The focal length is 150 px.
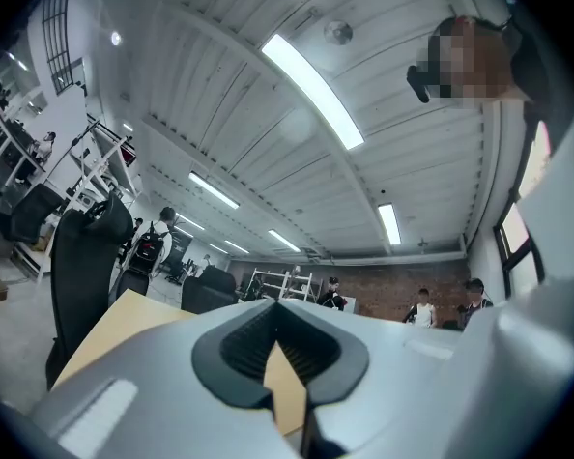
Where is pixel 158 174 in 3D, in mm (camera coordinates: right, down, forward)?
(-2720, -1203, 2353)

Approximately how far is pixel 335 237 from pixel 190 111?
3.012 m

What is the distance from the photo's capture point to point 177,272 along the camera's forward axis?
344.2 centimetres

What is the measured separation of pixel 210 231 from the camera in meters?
3.625

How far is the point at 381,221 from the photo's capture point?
1948 millimetres

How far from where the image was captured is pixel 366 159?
1.299 metres

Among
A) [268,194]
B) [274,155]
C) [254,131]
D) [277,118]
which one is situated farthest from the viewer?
[268,194]

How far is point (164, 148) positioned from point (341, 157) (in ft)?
8.718

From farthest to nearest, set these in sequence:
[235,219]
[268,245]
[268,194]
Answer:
1. [268,245]
2. [235,219]
3. [268,194]

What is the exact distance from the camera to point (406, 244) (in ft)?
7.563

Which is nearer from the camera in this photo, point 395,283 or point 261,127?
point 261,127

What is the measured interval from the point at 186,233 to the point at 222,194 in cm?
259.1

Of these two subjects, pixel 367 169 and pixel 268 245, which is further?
pixel 268 245

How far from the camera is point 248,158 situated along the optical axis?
169.3cm

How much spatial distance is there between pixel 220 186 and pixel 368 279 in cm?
335.8

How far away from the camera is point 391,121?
2.976 ft

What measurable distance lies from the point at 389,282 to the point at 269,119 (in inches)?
125.74

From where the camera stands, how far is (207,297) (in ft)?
2.501

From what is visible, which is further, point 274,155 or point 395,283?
point 395,283

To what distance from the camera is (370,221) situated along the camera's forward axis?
6.919ft

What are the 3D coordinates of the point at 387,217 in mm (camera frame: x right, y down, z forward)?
(1178, -136, 1524)

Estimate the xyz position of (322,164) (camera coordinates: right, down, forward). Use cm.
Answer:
(39.6, -71.8, 152.4)

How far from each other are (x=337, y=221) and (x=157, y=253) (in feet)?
7.893
